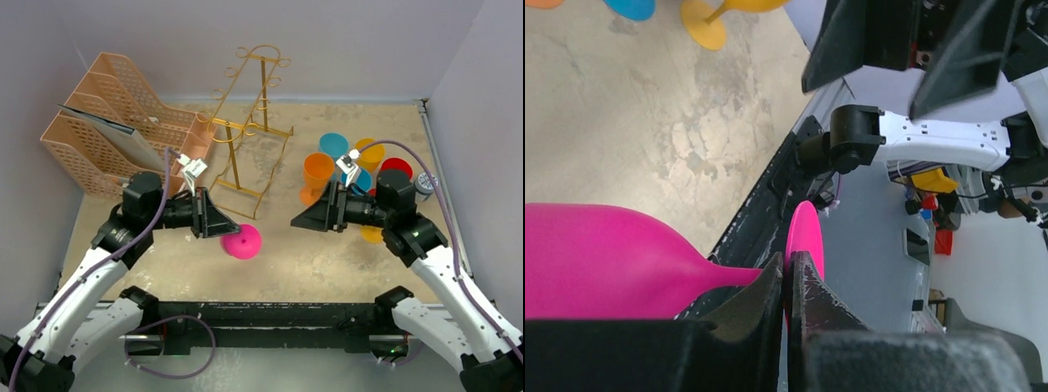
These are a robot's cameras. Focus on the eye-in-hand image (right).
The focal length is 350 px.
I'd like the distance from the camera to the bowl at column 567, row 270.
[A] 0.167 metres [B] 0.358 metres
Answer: [A] 0.167 metres
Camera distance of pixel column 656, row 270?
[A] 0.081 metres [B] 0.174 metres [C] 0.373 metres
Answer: [B] 0.174 metres
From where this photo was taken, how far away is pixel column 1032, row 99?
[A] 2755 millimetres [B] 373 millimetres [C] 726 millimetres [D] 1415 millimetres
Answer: [B] 373 millimetres
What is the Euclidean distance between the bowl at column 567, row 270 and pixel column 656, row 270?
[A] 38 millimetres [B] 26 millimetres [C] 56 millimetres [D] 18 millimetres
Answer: [A] 38 millimetres
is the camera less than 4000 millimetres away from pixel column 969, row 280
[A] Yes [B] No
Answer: [A] Yes
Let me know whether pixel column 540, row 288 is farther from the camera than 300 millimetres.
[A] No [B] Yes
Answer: [A] No
